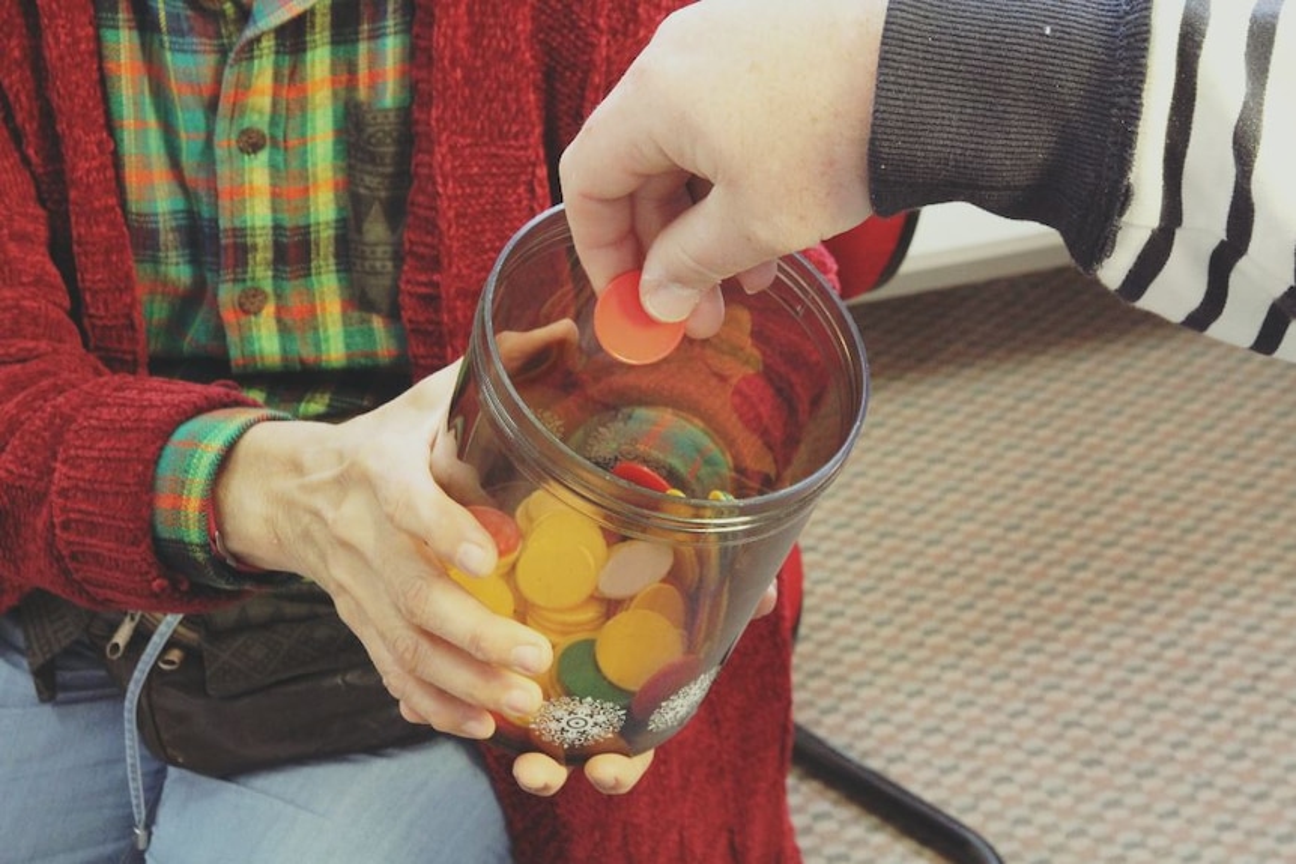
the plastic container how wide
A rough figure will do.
I'd put it at 5 in.
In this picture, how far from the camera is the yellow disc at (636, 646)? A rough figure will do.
I'd estimate 28 in.
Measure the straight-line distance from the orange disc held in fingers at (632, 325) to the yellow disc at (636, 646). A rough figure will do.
The distance is about 5 in.
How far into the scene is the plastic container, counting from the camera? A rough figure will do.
Maybe 29 in.
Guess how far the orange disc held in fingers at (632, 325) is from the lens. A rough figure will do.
The orange disc held in fingers at (632, 325) sits about 28 in away.
